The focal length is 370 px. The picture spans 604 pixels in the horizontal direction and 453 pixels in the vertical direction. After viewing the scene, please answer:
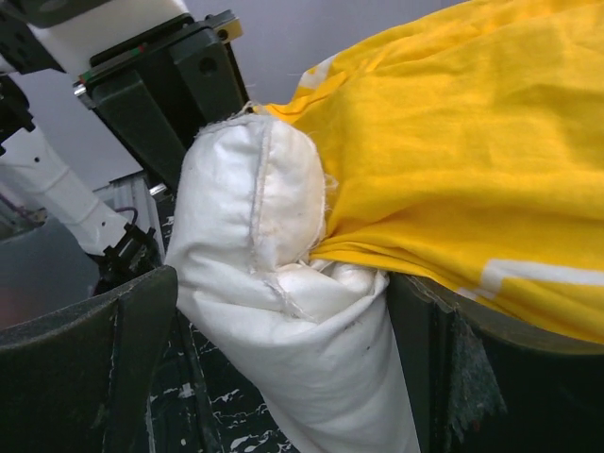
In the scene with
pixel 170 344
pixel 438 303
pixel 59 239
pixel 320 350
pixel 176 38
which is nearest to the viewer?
pixel 438 303

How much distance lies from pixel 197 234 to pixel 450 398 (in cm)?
10.2

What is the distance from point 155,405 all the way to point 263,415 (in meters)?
0.17

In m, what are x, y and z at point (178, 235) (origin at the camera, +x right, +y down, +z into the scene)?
(-0.051, 0.002, 0.152)

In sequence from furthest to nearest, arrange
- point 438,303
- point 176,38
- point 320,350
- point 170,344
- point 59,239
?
point 59,239 > point 170,344 > point 176,38 > point 320,350 > point 438,303

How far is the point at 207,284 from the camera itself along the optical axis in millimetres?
148

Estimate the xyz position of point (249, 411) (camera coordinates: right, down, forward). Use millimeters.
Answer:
(-76, 260, 527)

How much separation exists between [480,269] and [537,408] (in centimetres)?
7.4

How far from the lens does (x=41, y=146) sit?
1.486 feet

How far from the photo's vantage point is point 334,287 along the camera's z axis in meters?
0.14

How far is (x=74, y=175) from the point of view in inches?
19.59

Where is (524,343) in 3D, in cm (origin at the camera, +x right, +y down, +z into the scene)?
(4.0, 2.0, 6.6)

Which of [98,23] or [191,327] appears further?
[191,327]

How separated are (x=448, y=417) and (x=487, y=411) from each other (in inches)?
0.76

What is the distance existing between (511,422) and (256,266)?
0.10 meters

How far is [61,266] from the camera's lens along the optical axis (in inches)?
28.86

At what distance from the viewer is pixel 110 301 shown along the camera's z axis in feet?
0.33

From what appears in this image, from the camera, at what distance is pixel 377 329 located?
14.6 centimetres

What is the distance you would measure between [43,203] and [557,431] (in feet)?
1.88

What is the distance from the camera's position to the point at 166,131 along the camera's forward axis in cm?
17.0

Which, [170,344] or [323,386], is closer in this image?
[323,386]

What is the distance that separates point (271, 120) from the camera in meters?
0.15

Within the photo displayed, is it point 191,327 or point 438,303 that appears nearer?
point 438,303
